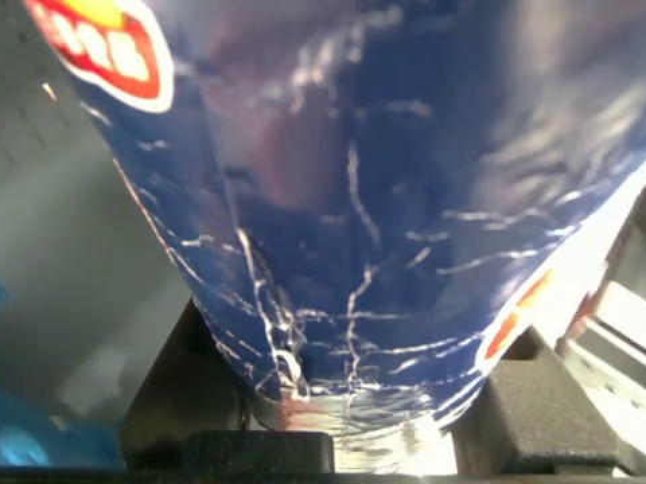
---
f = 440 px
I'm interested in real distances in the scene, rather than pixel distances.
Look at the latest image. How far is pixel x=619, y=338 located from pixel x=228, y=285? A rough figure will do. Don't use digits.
five hundred eleven millimetres

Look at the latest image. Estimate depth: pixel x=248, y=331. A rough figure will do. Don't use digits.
sixty-seven millimetres

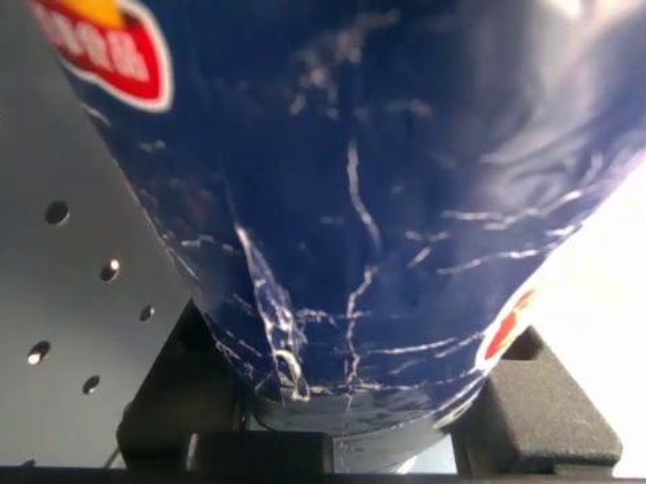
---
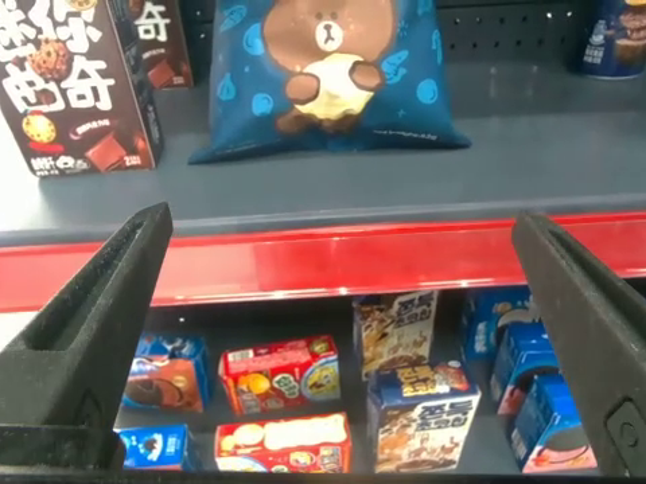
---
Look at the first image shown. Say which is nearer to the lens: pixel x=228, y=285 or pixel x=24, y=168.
pixel x=228, y=285

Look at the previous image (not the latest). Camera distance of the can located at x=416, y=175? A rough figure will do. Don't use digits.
thirty-eight millimetres

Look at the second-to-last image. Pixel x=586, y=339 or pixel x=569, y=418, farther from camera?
pixel x=586, y=339

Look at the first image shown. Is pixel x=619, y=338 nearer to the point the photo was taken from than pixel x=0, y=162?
no

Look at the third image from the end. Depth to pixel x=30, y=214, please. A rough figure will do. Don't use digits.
three hundred six millimetres

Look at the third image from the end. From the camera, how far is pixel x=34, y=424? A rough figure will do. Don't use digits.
one hundred eighty-one millimetres

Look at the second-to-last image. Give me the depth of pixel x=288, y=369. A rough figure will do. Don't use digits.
sixty-three millimetres

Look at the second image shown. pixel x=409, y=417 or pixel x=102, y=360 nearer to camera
pixel x=409, y=417

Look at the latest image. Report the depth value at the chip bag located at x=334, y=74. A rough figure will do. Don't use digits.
two hundred eighty-one millimetres

